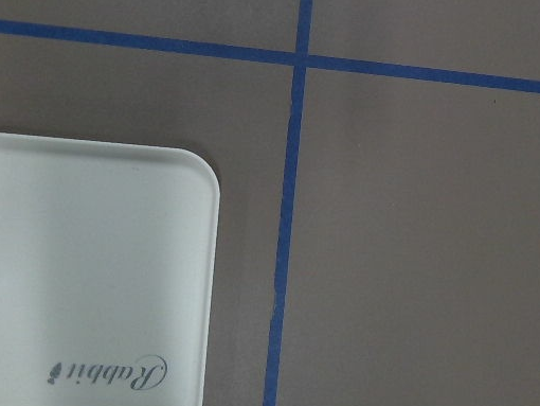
what is distance of pixel [330, 50] to the camera 38.7 cm.
Depth estimate for pixel [316, 259], please. 39.3 cm.
Along the viewing direction, how far away is pixel [498, 235]? 40.2 cm.
Where along the depth axis is pixel [221, 244], counting from the camera? 38.5 cm.
What depth would a depth sensor at the camera report for pixel [349, 78]? 38.9 cm.
For this image, determine the depth of pixel [280, 213]. 38.9 cm.
